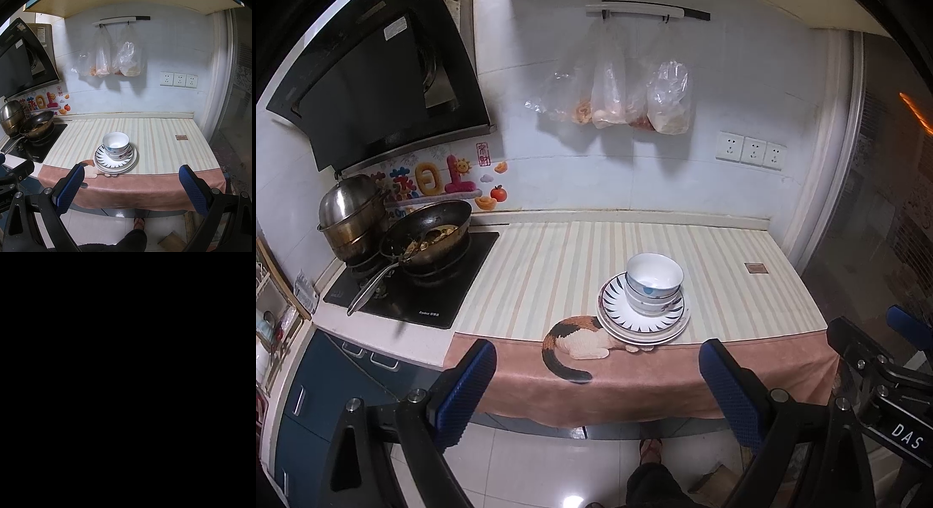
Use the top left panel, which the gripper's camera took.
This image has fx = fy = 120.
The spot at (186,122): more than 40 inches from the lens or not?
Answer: No
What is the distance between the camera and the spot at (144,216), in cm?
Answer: Close to 78.3 centimetres.
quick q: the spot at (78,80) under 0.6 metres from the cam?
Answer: No
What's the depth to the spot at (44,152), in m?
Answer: It's roughly 0.631 metres from the lens.
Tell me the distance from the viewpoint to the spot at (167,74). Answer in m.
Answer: I'd estimate 0.687 metres.
